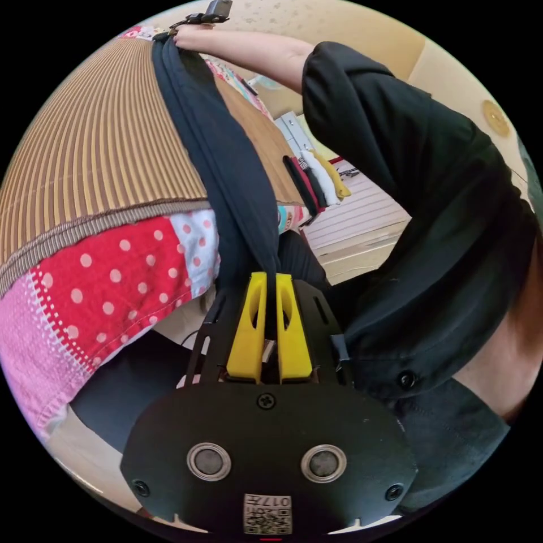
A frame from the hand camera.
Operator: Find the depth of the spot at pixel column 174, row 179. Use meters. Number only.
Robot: 0.145
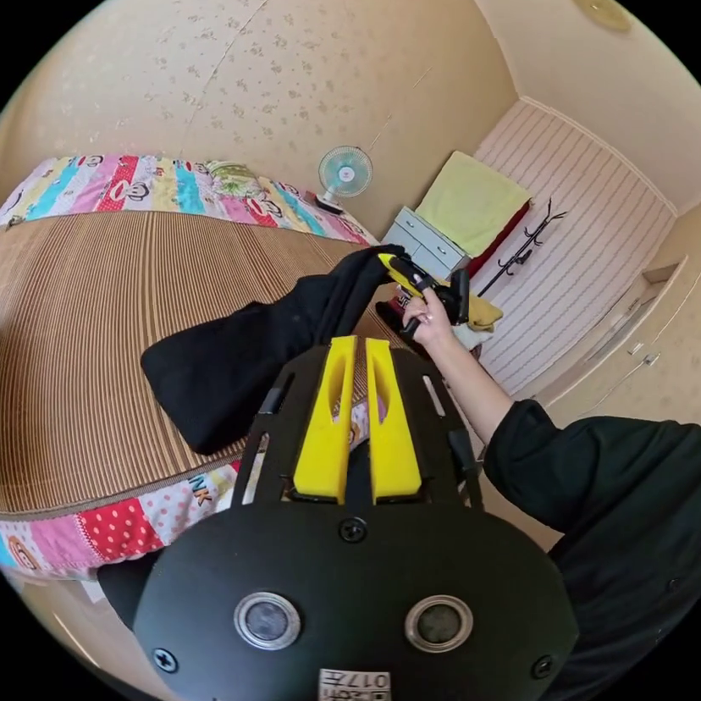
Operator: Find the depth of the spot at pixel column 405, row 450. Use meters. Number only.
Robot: 0.071
